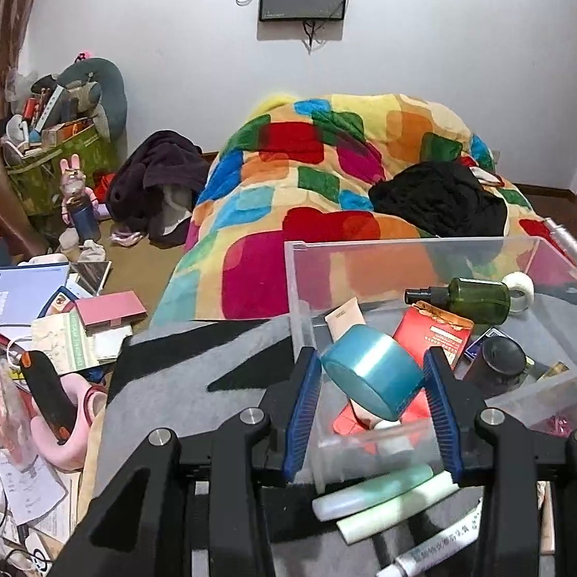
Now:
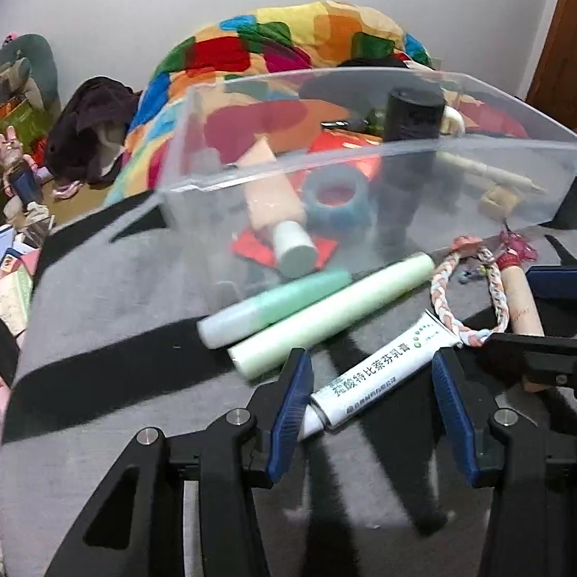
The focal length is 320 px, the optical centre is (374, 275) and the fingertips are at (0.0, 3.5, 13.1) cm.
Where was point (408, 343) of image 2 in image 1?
[468, 525]
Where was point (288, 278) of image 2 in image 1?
[385, 469]
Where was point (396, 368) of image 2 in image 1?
[457, 544]
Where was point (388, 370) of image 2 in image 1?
[452, 545]
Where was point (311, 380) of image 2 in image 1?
[396, 548]
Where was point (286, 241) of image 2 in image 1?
[395, 448]
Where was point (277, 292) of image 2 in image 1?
[377, 482]
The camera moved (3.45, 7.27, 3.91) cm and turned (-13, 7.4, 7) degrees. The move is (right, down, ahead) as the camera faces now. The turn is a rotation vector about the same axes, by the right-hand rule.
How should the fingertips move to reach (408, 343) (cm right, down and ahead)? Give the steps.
Same point in image 1: (468, 525)
Lens distortion: too large to triangulate
Depth by eye ≈ 13.0 cm
Right of the camera = (x − centre x) × depth / focal length = (408 − 374) × 13.0 / 320 = 1.4 cm
Down from the camera = (y − centre y) × depth / focal length = (343 − 275) × 13.0 / 320 = 2.8 cm
Offset = (right, down, depth) − fingertips = (1.4, 2.8, 13.0) − (0.0, 3.5, 13.1) = (1.4, -0.7, -0.1) cm
Between the fingers? yes
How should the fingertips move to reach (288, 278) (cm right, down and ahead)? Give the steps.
Same point in image 1: (385, 469)
Lens distortion: too large to triangulate
Depth by eye ≈ 14.2 cm
Right of the camera = (x − centre x) × depth / focal length = (288 − 374) × 14.2 / 320 = -3.8 cm
Down from the camera = (y − centre y) × depth / focal length = (278 − 275) × 14.2 / 320 = 0.1 cm
Offset = (right, down, depth) − fingertips = (-3.8, 0.1, 14.2) − (0.0, 3.5, 13.1) = (-3.8, -3.4, 1.1) cm
Between the fingers? no
